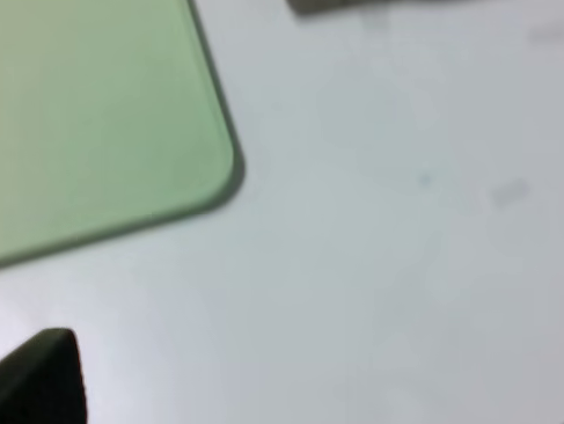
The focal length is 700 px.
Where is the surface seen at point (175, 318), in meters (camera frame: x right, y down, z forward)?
(-0.062, 0.062, 0.415)

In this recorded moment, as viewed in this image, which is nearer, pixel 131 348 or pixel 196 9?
pixel 131 348

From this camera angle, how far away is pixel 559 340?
1.332 feet

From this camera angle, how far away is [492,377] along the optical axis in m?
0.399

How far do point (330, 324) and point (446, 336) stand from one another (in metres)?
0.067

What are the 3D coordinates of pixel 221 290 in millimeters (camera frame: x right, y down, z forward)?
(-36, 46, 421)

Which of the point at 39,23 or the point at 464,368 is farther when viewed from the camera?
the point at 39,23

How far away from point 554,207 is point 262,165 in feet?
0.605

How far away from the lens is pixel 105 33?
486 millimetres

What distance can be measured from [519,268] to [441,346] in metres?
0.069

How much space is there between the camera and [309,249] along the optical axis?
42.9cm

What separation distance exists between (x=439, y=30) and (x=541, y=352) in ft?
0.743

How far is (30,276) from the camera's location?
1.399 feet

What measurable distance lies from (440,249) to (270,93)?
153 millimetres

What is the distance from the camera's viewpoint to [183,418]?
0.394 metres

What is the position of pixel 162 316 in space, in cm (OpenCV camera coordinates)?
(-6.9, 6.1, 41.5)

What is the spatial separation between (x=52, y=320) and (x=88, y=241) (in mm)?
50

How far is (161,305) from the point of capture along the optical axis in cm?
41.8

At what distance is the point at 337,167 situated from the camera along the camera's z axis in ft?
1.474

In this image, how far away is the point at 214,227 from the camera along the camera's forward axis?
17.13 inches
